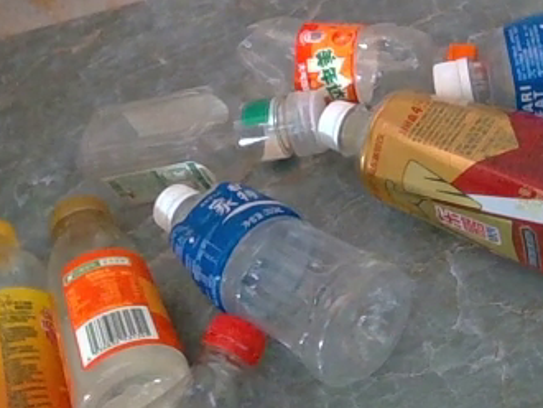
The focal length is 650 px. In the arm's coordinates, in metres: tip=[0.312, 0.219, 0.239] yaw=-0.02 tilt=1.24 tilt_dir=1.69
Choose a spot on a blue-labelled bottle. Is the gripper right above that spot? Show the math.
Blue-labelled bottle: at (315, 292)
Going straight down, the gripper lands: below the image
Error right in the image ≈ -0.053 m
Error up in the image ≈ 0.107 m
Image right, in the arm's axes = (cos(yaw), sin(yaw)) = (cos(-0.02), sin(-0.02)) = (1.000, -0.020)
Image up, in the arm's axes = (-sin(yaw), cos(yaw)) = (0.020, 1.000)
Move = error right × image right + error up × image up = -0.053 × (1.000, -0.020) + 0.107 × (0.020, 1.000) = (-0.051, 0.108) m
Target = tip + move = (0.312, 0.219) + (-0.051, 0.108) = (0.261, 0.327) m
Distance to move = √((-0.051)² + 0.108²) = 0.119 m
Lined up (within 0.02 m)? 0.119 ≥ 0.02, so no
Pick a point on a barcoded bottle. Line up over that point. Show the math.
Barcoded bottle: at (120, 349)
Going straight down, the gripper lands: below the image
Error right in the image ≈ -0.151 m
Error up in the image ≈ 0.094 m
Image right, in the arm's axes = (cos(yaw), sin(yaw)) = (cos(-0.02), sin(-0.02)) = (1.000, -0.020)
Image up, in the arm's axes = (-sin(yaw), cos(yaw)) = (0.020, 1.000)
Move = error right × image right + error up × image up = -0.151 × (1.000, -0.020) + 0.094 × (0.020, 1.000) = (-0.149, 0.097) m
Target = tip + move = (0.312, 0.219) + (-0.149, 0.097) = (0.163, 0.316) m
Distance to move = √((-0.149)² + 0.097²) = 0.178 m
Lined up before moving (within 0.02 m)? 0.178 ≥ 0.02, so no
